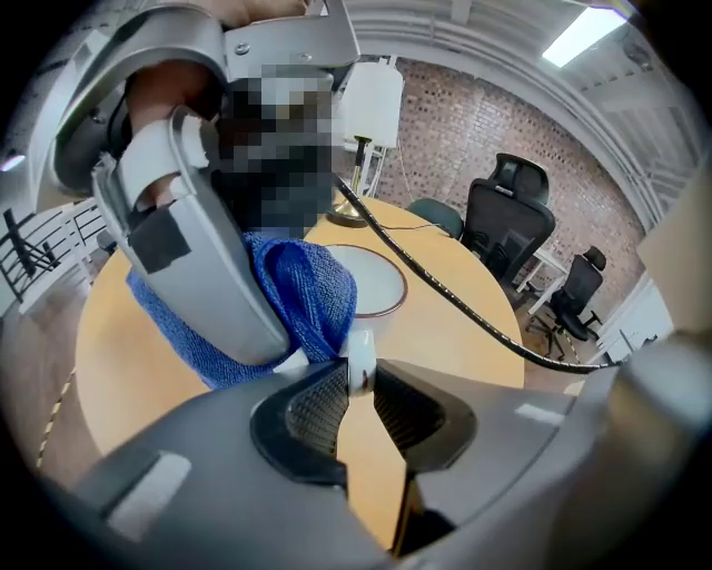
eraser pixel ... not in this picture
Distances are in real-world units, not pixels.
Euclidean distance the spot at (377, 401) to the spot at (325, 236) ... 32.8 cm
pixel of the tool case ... no tool case in view
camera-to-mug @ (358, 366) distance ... 8.0 cm
